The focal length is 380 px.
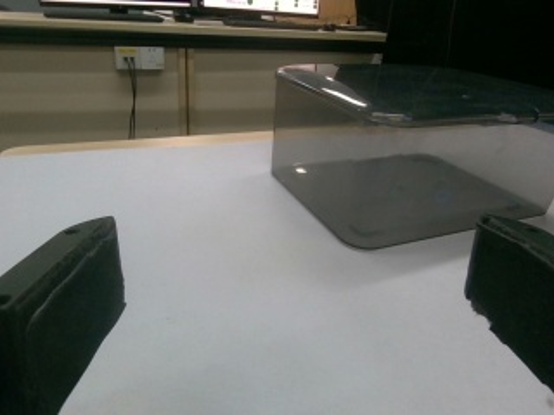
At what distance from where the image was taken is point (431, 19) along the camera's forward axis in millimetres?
1370

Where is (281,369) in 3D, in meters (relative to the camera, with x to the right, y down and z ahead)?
(0.002, 0.077, 0.179)

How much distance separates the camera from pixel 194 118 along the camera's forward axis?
1.553 metres

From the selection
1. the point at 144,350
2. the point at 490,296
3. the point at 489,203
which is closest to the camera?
the point at 490,296

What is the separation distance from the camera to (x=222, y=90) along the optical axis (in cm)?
154.6

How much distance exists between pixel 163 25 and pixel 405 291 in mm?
1330

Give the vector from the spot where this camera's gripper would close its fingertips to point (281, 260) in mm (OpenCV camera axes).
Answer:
(-1, 29, 143)

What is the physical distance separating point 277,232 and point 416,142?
115mm

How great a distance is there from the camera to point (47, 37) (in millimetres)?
1155

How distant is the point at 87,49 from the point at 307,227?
127.9 cm

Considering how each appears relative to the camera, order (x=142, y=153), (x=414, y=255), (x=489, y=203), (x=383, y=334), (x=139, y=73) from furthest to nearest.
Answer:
(x=139, y=73)
(x=142, y=153)
(x=489, y=203)
(x=414, y=255)
(x=383, y=334)

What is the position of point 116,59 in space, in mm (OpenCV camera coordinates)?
(-559, -517, 1271)

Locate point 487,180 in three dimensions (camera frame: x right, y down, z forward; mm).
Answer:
(157, -20, 289)

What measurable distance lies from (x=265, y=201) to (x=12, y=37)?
4.143 feet

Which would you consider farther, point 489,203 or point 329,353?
point 489,203

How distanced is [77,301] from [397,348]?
0.173m

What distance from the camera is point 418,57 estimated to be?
1426mm

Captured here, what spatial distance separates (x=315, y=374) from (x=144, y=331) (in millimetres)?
89

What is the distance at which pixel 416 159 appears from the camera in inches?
9.73

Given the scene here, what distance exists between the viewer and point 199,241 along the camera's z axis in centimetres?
26.7

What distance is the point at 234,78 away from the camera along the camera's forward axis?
1.539 metres

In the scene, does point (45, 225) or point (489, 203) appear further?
point (489, 203)

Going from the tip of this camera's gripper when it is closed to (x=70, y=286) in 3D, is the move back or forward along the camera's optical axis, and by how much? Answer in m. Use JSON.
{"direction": "back", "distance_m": 0.046}

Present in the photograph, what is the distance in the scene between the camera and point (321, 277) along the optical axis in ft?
0.800

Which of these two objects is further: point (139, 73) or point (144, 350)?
point (139, 73)

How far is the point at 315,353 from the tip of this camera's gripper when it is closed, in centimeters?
10.3

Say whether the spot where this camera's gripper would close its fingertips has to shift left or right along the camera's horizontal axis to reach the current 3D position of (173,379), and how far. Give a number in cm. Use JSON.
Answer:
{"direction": "left", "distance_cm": 5.1}
